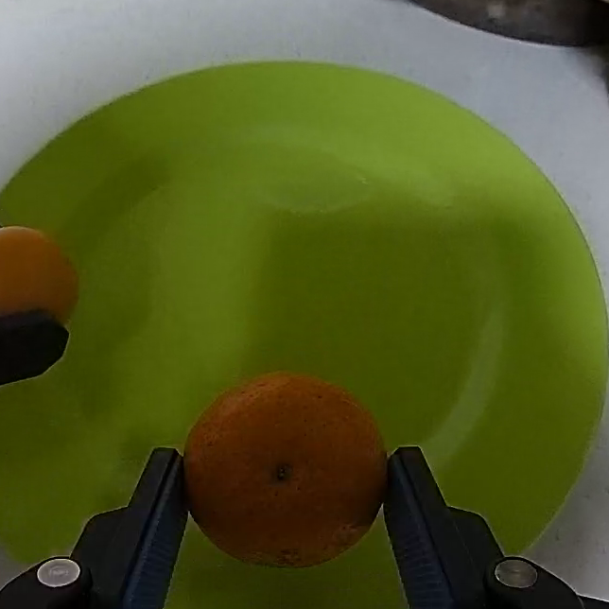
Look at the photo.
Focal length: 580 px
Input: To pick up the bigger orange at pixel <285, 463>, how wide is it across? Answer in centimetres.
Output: ~3.9 cm
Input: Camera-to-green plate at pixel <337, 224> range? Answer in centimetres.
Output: ~20.8 cm
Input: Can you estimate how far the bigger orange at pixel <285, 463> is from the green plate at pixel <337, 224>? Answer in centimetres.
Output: ~12.0 cm
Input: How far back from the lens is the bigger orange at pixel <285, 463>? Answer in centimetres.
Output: ~10.4 cm
